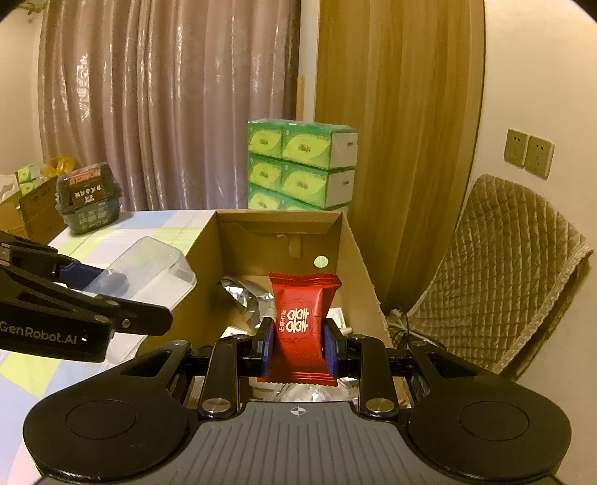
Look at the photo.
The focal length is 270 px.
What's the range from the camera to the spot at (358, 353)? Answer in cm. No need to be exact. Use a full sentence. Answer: The z-distance from the camera to the spot at (358, 353) is 10 cm.
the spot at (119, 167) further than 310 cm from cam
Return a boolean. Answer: false
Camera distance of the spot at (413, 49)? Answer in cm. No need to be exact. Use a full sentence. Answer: The spot at (413, 49) has a depth from the camera of 54 cm.
